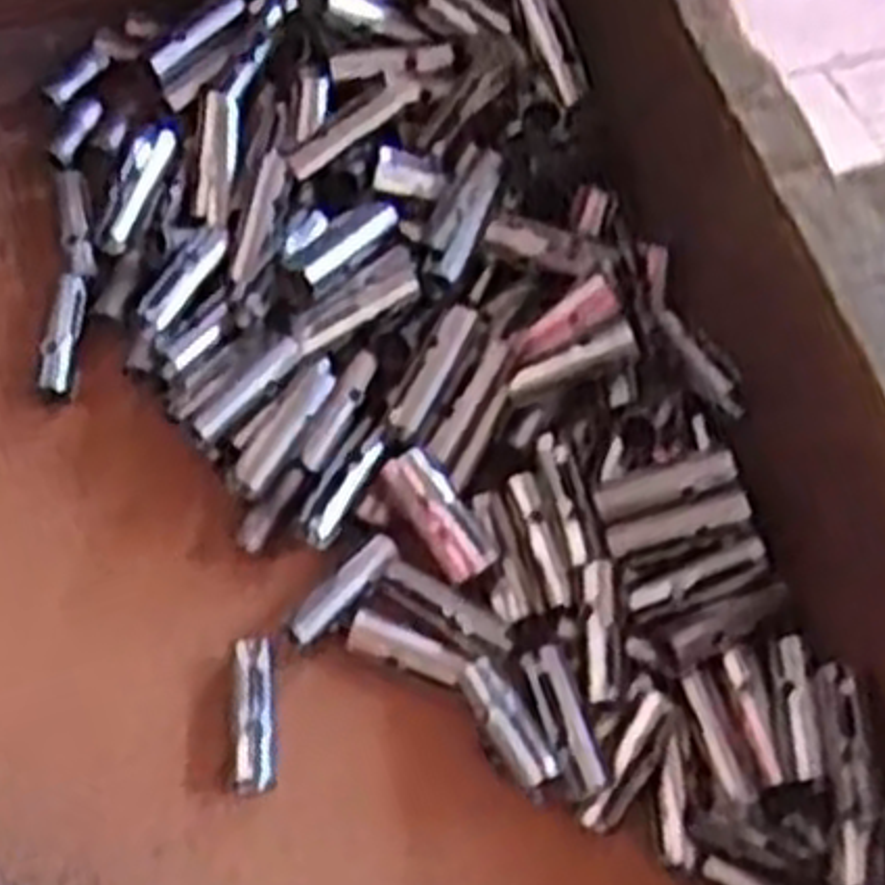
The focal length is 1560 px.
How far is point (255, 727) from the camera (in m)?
0.389
